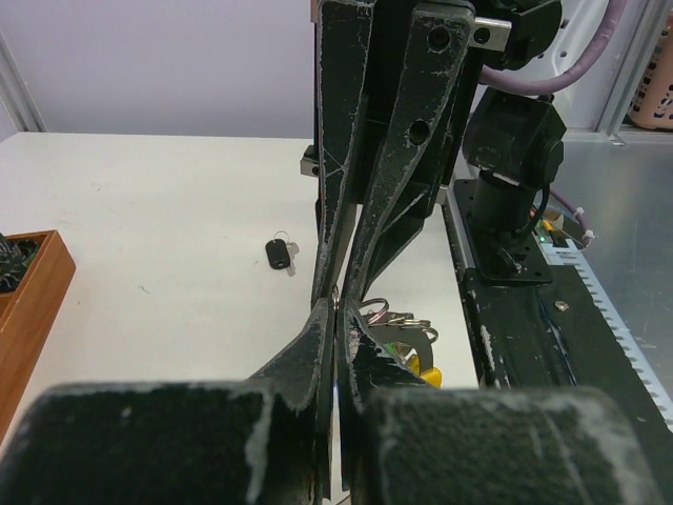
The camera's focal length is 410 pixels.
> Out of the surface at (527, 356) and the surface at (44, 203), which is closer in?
the surface at (527, 356)
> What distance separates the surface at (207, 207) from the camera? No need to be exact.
approx. 514 millimetres
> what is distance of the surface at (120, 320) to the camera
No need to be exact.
approx. 368 millimetres
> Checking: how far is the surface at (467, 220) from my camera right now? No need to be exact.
approx. 468 millimetres
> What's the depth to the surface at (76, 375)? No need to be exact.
approx. 323 millimetres
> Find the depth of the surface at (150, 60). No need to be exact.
approx. 676 millimetres
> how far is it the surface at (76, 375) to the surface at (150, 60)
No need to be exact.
approx. 556 millimetres
